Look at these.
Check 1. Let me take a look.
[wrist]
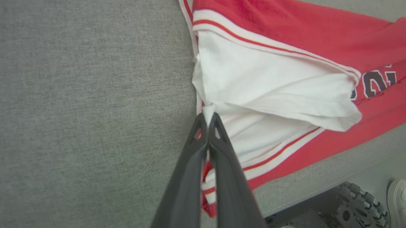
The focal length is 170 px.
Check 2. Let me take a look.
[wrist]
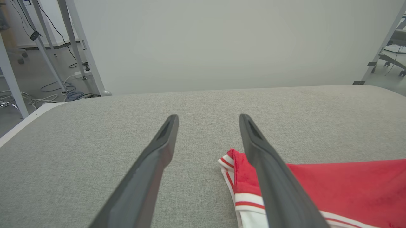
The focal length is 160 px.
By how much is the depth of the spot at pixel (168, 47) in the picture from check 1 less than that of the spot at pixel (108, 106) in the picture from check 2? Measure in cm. 22.2
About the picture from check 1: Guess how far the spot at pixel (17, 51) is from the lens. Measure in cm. 11.2
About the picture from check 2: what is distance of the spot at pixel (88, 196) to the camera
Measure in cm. 18.7
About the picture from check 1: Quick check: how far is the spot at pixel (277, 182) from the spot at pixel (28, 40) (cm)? 24.3
